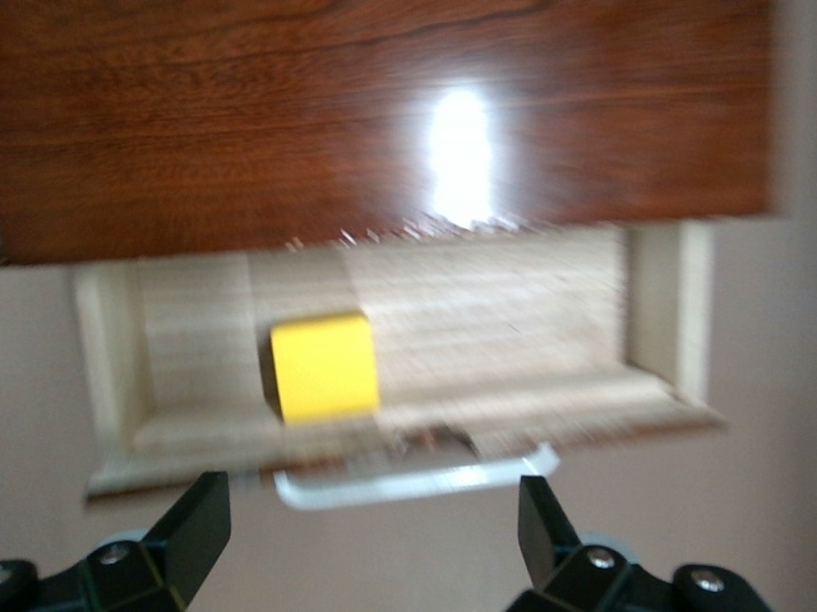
Operator: To get the yellow block seen at (322, 356) to the white handle, which way does it have to go in the frame: down or up?
Robot: down
Operator: Can you tell me if the yellow block seen at (322, 356) is narrow enough for a gripper that opens to 97 millimetres?
Robot: Yep
